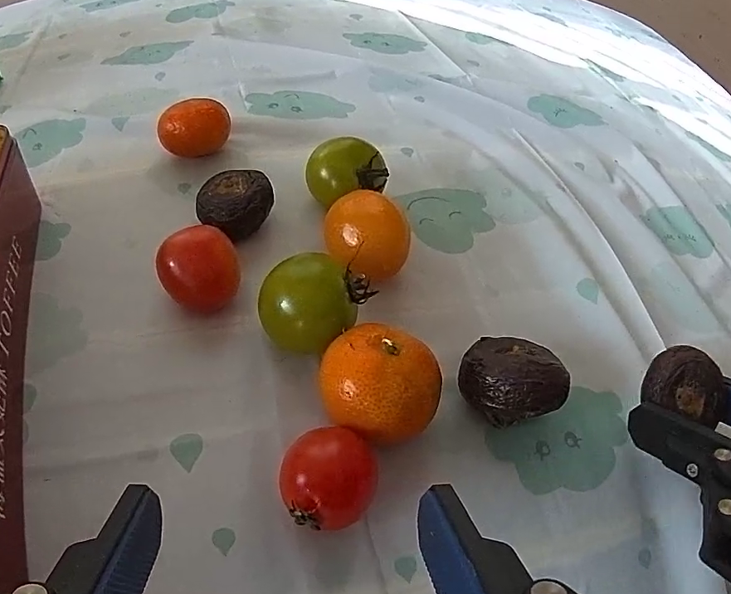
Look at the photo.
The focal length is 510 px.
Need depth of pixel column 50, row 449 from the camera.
Around 0.151 metres.
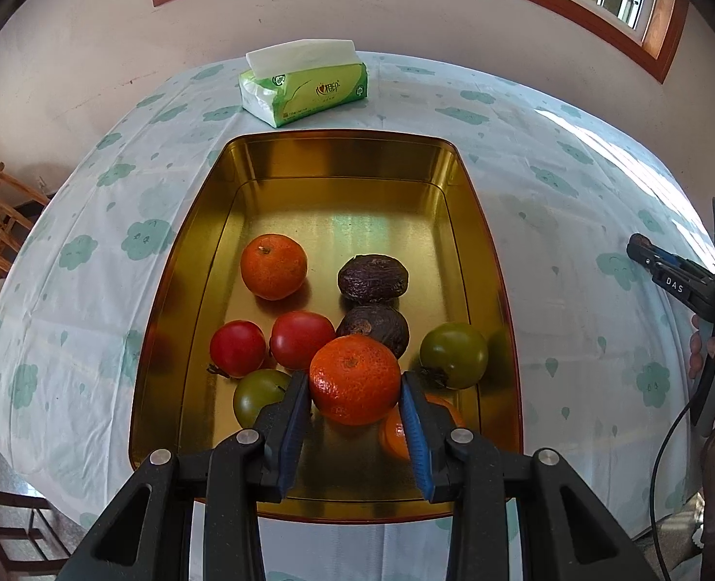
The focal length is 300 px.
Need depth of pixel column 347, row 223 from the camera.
Around 0.219 metres.
